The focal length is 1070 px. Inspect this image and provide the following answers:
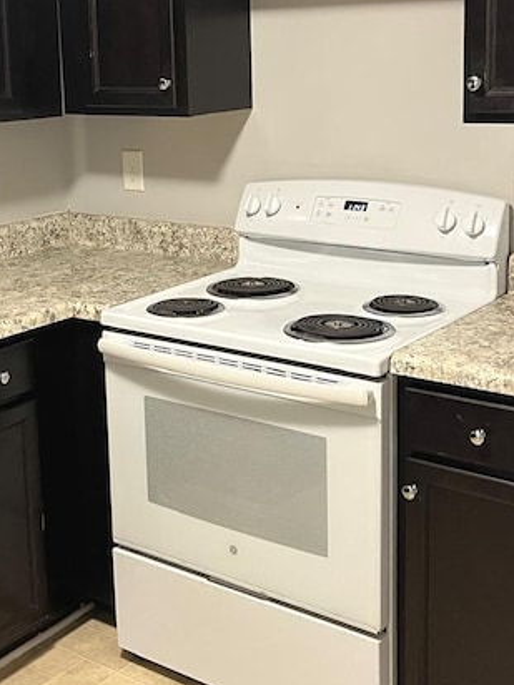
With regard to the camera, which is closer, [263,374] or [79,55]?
[263,374]

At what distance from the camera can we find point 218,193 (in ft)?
10.0

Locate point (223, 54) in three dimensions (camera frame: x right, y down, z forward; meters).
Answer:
(-0.09, -0.77, 2.80)

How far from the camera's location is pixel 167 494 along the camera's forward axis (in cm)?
252

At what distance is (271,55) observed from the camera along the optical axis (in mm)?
2858

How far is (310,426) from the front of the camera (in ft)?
7.32

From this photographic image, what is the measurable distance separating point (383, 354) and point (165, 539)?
0.76 m

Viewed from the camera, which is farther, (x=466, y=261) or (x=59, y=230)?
(x=59, y=230)

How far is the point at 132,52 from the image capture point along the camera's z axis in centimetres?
275

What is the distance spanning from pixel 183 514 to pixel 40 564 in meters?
0.45

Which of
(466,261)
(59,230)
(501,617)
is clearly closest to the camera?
(501,617)

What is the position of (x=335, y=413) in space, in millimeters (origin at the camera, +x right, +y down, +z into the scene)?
(154, 138, 2185)

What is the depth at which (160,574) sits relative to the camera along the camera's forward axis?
8.50 ft

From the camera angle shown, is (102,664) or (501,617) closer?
(501,617)

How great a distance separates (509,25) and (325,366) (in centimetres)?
79

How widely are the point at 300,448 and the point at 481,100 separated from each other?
82cm

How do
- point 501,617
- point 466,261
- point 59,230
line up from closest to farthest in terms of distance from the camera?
point 501,617, point 466,261, point 59,230

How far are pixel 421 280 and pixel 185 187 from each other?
839 millimetres

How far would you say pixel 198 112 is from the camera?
276 cm

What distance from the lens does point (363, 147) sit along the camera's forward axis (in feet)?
9.06

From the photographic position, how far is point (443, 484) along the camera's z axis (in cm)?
216

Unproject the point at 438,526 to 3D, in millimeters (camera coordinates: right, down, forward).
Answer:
(353, 357, 2191)

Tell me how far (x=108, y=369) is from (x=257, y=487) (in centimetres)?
47
